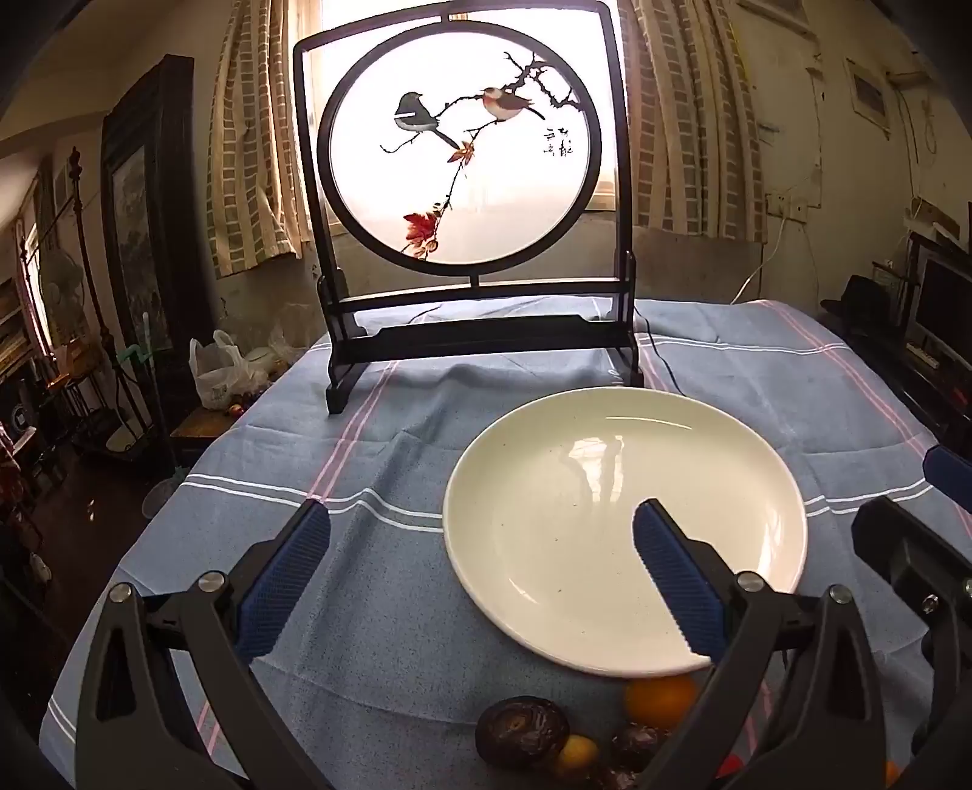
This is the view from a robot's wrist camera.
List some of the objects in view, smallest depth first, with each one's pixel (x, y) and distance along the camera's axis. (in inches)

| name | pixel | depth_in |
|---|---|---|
| white oval plate | [539, 509] | 10.1 |
| round framed bird screen | [458, 147] | 12.6 |
| white plastic bag | [220, 372] | 37.0 |
| white plastic bag | [296, 327] | 47.0 |

